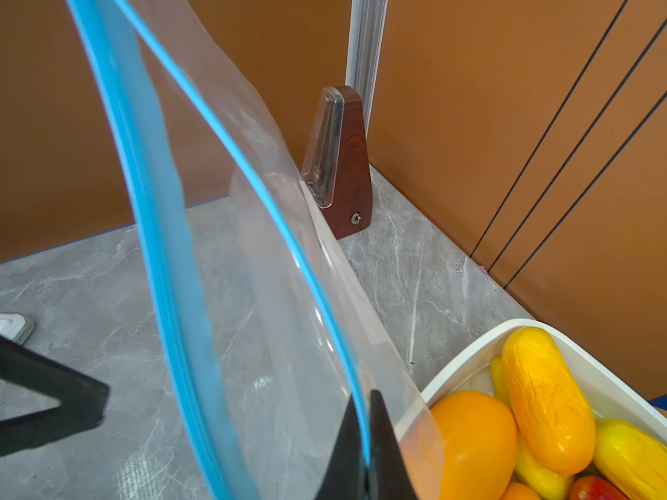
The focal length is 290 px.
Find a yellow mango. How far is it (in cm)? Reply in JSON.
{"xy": [550, 403], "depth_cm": 24.7}
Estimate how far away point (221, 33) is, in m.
0.393
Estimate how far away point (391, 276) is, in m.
0.435
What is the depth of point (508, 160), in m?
0.396
